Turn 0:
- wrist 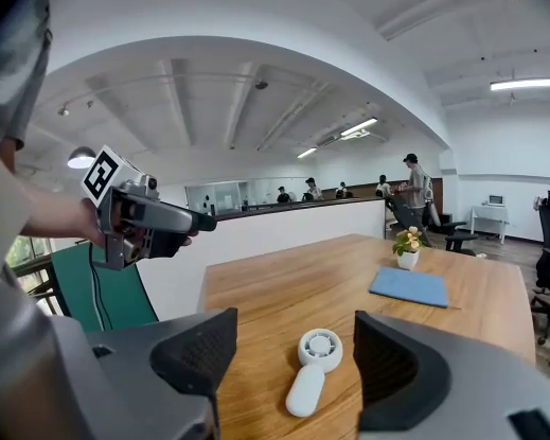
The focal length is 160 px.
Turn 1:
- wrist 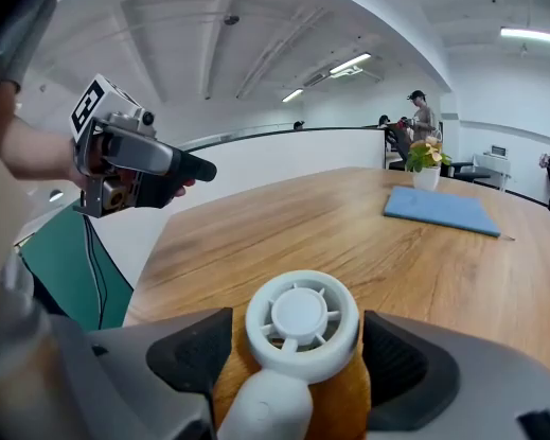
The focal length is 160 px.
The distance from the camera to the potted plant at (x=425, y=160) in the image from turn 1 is 1 ft.
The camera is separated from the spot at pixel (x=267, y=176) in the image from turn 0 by 21 ft.
